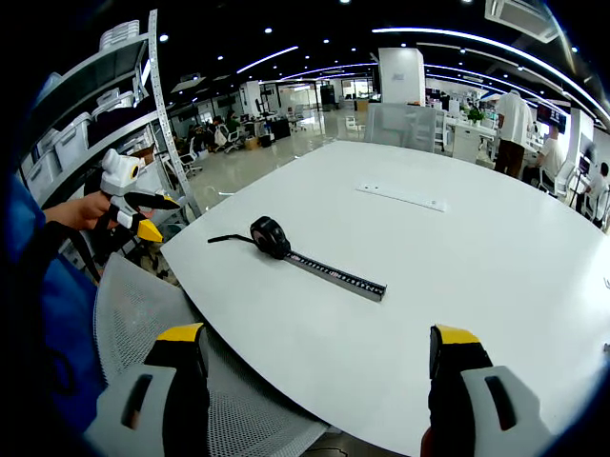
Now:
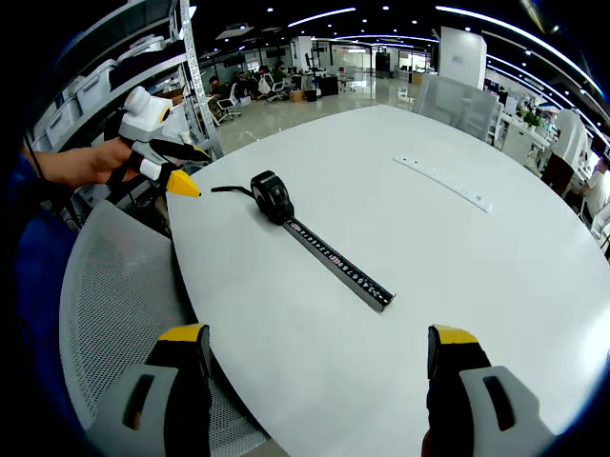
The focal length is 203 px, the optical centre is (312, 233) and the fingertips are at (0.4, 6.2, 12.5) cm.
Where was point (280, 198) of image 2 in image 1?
[279, 236]
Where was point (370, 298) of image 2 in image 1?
[369, 293]
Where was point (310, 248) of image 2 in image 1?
[312, 270]
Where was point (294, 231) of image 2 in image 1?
[295, 261]
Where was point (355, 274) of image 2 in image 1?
[353, 280]
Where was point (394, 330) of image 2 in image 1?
[392, 312]
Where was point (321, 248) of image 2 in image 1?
[321, 268]
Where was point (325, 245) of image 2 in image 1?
[323, 265]
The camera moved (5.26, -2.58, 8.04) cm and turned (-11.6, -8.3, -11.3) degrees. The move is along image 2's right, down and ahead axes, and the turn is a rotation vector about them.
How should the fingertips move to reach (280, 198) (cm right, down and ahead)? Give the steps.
Same point in image 1: (279, 236)
Lens distortion: small
Corrected for the turn = (279, 236) rotated by (11.6, 8.3, 11.3) degrees = (312, 191)
Shift in x = 312 - 280 = 32 px
Pixels from centre = 312 - 312 = 0 px
Depth = (focal length * move right - pixels from centre * move ahead) / shift = (203 * 5.26 - 0 * 8.04) / 32 = (1067.78 - 0) / 32 = 1067.78 / 32 = 33.4 cm
Right of the camera = (x - centre x) * depth / focal length = (280 - 312) * 33.4 / 203 = -5.3 cm
Down from the camera = (y - centre y) * depth / focal length = (198 - 233) * 33.4 / 203 = -5.8 cm
Offset = (right, down, depth) - fingertips = (-5.3, -5.8, 33.4) - (0.4, 6.2, 12.5) = (-5.7, -12.0, 20.9) cm
Would the fingertips close on that exact spot? no
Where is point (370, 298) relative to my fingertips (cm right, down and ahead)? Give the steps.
Same point in image 1: (369, 293)
Lens distortion: small
Corrected for the turn = (369, 293) rotated by (11.6, 8.3, 11.3) degrees = (390, 265)
Shift in y = 265 - 298 = -33 px
Pixels from centre = 265 - 233 = 32 px
Depth = (focal length * move down - pixels from centre * move ahead) / shift = (203 * (-2.58) - 32 * 8.04) / (-33) = (-523.74 - 257.28) / (-33) = -781.02 / (-33) = 23.7 cm
Right of the camera ≈ 7.2 cm
Down from the camera ≈ 8.2 cm
Offset = (right, down, depth) - fingertips = (7.2, 8.2, 23.7) - (0.4, 6.2, 12.5) = (6.8, 2.0, 11.2) cm
Would the fingertips close on that exact spot? no
